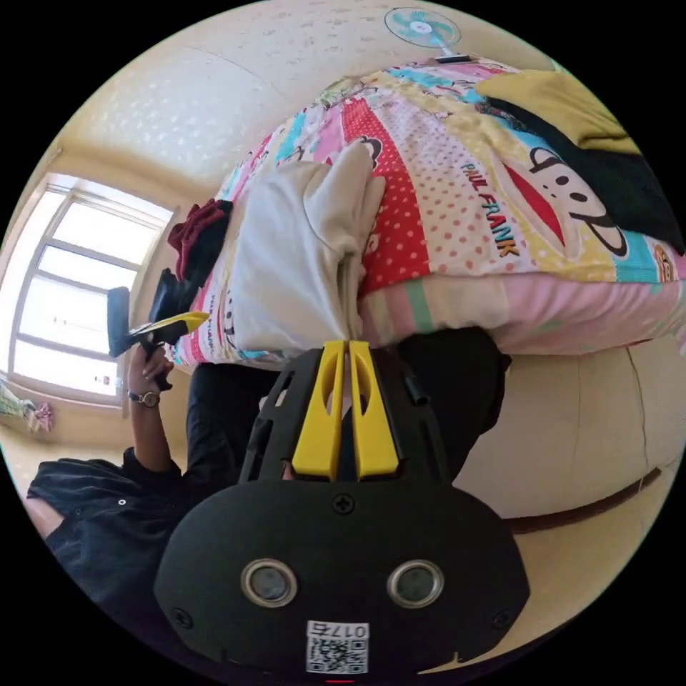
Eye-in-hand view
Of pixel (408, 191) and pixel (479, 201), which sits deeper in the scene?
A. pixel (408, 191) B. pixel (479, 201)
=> A
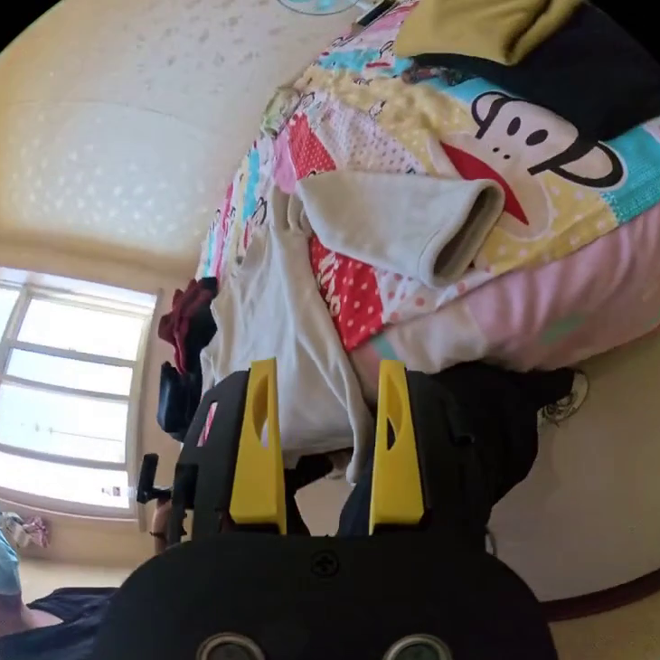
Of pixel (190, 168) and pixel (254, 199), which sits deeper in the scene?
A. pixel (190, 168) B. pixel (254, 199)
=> A
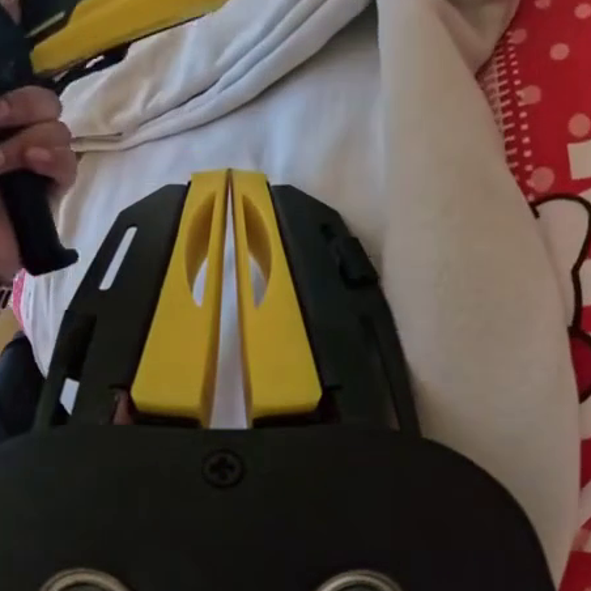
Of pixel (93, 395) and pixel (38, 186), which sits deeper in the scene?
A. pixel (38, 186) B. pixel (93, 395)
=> A
